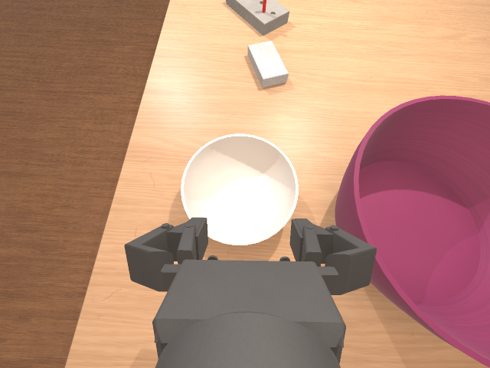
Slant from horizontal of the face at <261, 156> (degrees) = 48
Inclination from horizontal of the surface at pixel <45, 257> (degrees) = 0
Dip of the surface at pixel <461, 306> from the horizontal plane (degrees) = 71
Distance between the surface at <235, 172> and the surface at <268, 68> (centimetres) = 18
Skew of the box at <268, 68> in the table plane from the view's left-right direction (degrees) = 72
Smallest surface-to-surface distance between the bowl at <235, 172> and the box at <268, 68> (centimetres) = 12
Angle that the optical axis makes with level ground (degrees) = 70
